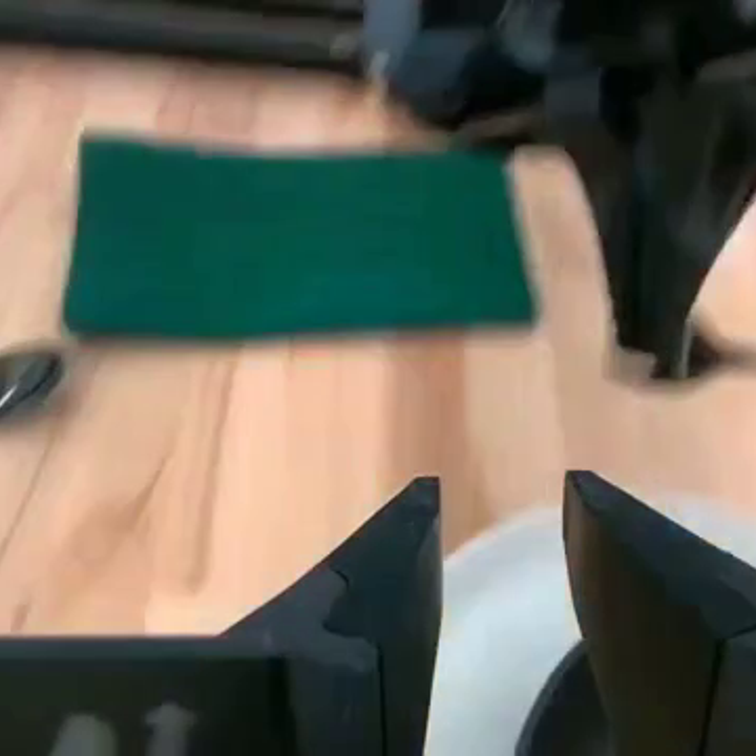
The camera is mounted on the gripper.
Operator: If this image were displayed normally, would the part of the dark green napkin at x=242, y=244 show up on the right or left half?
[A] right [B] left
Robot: B
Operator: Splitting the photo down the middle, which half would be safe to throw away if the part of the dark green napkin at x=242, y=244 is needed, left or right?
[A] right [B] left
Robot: A
